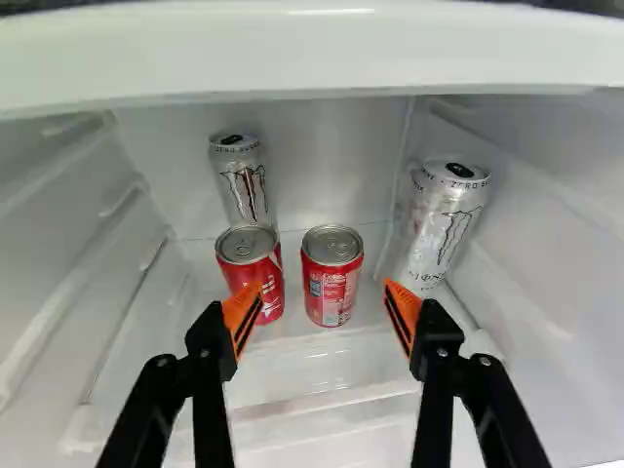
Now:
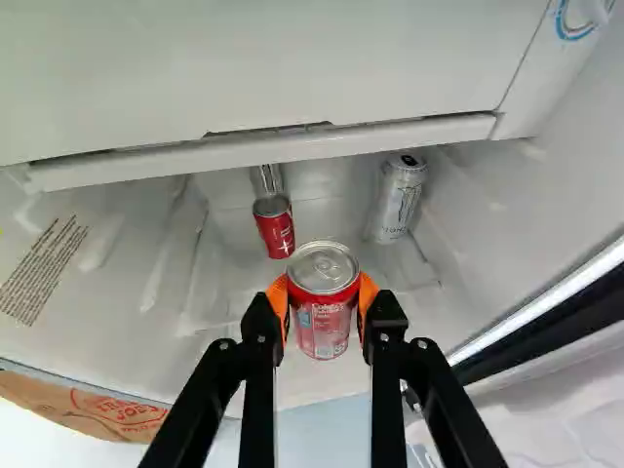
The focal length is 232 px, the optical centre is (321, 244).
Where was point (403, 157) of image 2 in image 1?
[449, 165]
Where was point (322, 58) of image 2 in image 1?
out of view
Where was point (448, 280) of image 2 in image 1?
[525, 364]
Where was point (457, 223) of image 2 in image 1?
[549, 273]
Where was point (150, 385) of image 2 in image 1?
out of view
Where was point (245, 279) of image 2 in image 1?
hidden
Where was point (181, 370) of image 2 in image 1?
out of view
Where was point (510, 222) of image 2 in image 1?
out of view
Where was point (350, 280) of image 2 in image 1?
moved
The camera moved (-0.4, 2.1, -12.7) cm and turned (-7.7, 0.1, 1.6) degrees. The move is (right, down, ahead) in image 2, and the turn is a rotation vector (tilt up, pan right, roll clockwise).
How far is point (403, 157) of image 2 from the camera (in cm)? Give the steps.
In image 1: (449, 165)
Lens distortion: small
With the camera's turn undone = (449, 165) rotated by (7.7, -0.1, -1.6) degrees = (453, 125)
Disparity in x = 453 - 403 = 50 px
Pixels from centre = 453 - 321 = 132 px
Depth = (focal length * move right - pixels from centre * move ahead) / disparity = (232 * (-0.4) - 132 * (-12.7)) / 50 = (-92.8 - (-1676.4)) / 50 = 1583.6 / 50 = 31.7 cm
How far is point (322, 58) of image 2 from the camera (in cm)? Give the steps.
In image 1: out of view, so can't triangulate
Estimated depth ≈ 12.0 cm
